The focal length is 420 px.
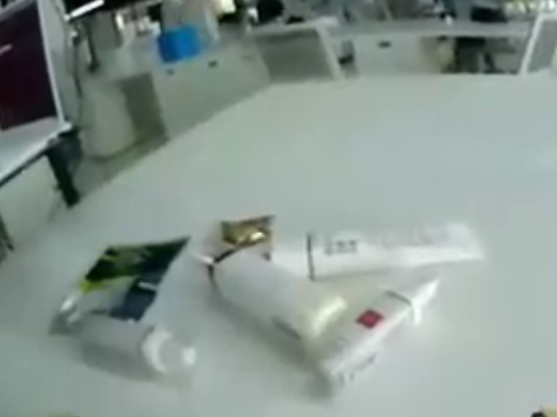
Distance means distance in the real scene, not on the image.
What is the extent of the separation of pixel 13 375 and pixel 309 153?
1.714 feet

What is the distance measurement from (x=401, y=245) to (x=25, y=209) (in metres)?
2.036

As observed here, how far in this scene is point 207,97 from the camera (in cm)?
284.3

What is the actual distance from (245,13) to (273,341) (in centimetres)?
587.4

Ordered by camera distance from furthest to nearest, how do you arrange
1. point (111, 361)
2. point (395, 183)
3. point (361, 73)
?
point (361, 73) > point (395, 183) > point (111, 361)

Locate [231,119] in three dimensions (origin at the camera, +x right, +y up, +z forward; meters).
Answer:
(-0.112, 0.210, 0.983)

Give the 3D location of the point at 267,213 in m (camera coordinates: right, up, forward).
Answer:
(-0.013, -0.006, 0.511)

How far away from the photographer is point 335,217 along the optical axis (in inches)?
18.46

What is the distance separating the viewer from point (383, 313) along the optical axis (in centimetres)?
27.7

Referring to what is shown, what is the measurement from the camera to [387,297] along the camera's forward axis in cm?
29.2

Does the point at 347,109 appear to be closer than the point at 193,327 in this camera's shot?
No

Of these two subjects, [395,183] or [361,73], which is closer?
[395,183]

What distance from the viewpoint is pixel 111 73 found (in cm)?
339.0

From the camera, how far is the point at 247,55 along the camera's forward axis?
8.381ft

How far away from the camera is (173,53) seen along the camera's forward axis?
3014mm

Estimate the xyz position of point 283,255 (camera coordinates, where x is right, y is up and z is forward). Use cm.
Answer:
(0.4, -4.1, 36.9)

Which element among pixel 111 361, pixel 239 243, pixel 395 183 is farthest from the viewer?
pixel 395 183

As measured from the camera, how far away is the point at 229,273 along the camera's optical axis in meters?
0.345

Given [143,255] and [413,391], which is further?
[143,255]

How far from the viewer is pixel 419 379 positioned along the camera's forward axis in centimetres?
25.0

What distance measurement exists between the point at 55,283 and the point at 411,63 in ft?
7.482

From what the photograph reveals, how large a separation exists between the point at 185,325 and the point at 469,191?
1.136 ft

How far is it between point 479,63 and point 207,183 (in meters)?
3.346
